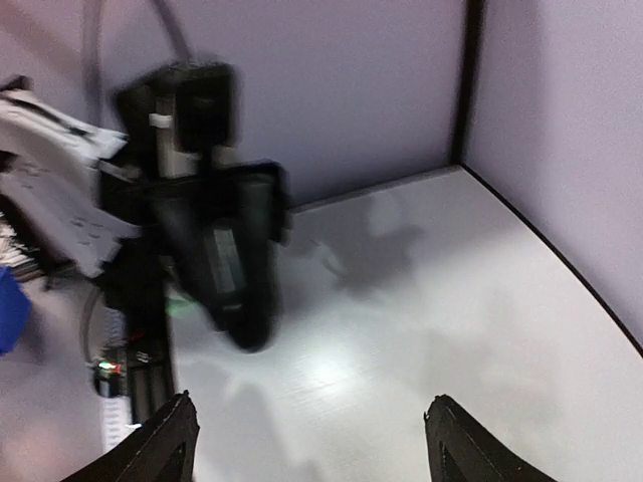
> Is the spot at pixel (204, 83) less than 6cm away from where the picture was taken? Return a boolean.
False
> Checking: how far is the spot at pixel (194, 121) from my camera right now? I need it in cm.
16.4cm.
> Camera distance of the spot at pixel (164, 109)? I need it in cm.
15.6cm.
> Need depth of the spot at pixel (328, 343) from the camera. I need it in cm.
48.3cm.
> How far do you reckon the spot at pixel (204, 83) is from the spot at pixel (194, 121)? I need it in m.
0.022m.
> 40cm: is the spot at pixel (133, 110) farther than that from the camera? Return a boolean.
False
